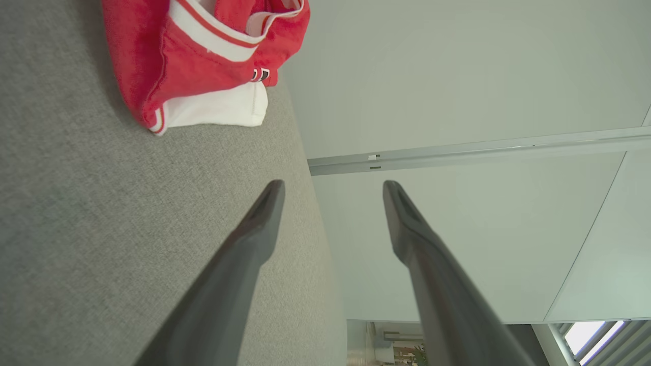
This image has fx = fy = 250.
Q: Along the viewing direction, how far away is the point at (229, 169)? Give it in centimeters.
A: Its depth is about 21.9 cm.
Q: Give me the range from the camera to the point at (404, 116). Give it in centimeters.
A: It's 70.6 cm away.
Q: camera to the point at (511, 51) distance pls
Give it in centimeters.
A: Around 58.0 cm.
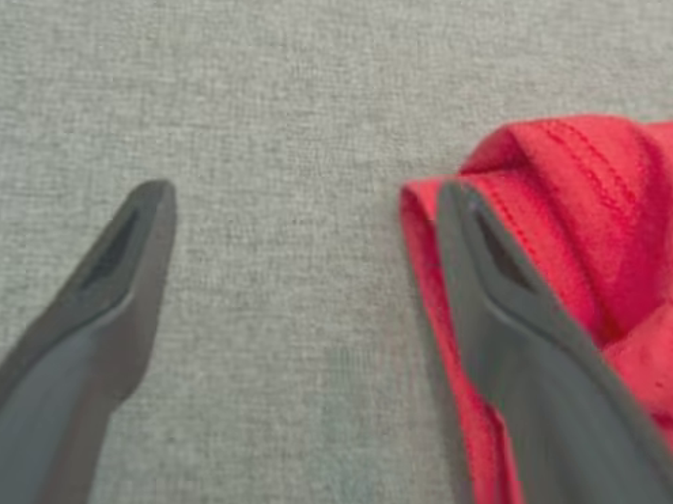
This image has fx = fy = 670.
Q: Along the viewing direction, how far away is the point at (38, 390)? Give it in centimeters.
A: Its depth is about 7.0 cm.
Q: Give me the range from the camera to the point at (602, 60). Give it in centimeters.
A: It's 20.3 cm away.
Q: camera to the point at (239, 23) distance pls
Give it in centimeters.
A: Around 18.0 cm.
